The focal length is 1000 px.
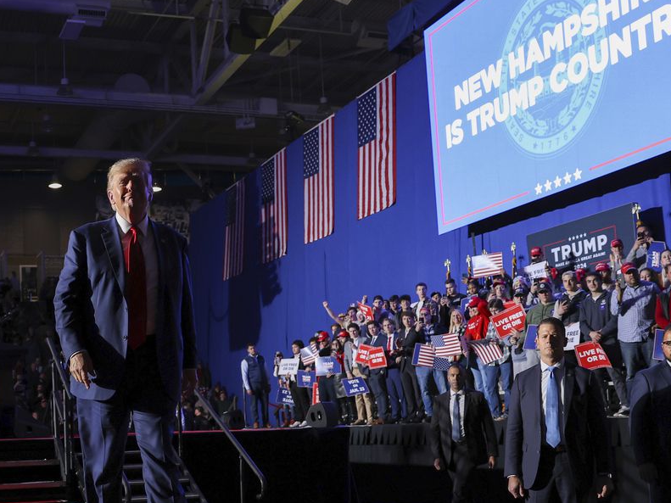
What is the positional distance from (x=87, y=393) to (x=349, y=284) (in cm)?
1627

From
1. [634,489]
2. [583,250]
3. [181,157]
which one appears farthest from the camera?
[181,157]

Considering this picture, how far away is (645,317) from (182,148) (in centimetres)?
2292

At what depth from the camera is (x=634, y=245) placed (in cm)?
1147

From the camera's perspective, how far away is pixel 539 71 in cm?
1253

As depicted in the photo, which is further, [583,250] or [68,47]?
[68,47]

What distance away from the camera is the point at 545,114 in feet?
40.8

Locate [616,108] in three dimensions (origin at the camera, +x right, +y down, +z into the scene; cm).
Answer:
(314, -159, 1126)

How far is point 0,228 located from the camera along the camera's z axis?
31.7 metres

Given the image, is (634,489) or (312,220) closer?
(634,489)

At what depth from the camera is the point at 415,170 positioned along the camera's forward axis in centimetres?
1749

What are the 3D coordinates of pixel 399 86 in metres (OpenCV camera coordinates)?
(1.15, -2.94, 17.90)

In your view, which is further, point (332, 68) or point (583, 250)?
point (332, 68)

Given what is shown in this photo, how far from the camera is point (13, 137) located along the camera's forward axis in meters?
29.9

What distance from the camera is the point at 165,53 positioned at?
23027 millimetres

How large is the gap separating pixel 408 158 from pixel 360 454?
6.02m

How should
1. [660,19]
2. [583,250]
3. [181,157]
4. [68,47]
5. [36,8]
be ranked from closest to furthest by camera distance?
[660,19]
[583,250]
[36,8]
[68,47]
[181,157]

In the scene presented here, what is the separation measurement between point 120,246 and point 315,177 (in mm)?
17744

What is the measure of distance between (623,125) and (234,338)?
52.7ft

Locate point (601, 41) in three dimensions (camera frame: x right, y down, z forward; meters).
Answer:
(3.02, -2.37, 11.41)

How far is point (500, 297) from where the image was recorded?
12116mm

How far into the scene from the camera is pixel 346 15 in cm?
2095

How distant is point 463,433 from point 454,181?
22.8 feet
